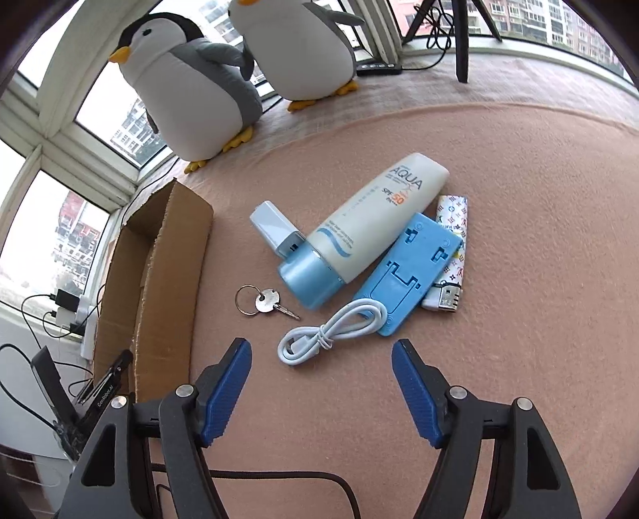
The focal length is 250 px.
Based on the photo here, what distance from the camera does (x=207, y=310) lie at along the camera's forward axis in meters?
0.222

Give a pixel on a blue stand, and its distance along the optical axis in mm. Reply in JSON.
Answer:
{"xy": [411, 272], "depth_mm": 143}

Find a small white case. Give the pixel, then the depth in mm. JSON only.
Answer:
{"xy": [276, 228], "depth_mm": 171}

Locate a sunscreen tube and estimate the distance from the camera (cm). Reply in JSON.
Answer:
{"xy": [360, 236], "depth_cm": 15.0}

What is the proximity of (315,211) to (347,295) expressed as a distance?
0.082 meters

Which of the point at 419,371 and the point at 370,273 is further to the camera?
the point at 370,273

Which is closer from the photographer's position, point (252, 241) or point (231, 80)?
point (252, 241)

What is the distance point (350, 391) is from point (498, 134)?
9.95 inches

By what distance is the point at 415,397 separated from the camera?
0.260 feet

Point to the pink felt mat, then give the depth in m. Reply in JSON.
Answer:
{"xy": [519, 200], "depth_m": 0.134}

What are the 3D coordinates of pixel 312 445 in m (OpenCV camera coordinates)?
(-0.006, 0.115, 0.141)

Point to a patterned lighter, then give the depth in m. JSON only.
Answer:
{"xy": [457, 267], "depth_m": 0.134}

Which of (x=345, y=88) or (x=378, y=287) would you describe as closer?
(x=378, y=287)

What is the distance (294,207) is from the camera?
0.717ft

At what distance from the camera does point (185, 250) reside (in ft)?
0.717

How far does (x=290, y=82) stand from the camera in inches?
9.70

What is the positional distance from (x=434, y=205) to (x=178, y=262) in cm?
22.7

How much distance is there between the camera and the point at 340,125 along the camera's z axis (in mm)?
240

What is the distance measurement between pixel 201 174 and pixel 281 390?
0.341 metres

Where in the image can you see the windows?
[48, 152]

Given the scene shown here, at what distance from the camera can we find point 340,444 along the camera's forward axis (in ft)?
0.442

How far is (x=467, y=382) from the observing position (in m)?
0.118

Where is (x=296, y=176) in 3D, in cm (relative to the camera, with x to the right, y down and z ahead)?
(-2.5, -10.2, 23.3)
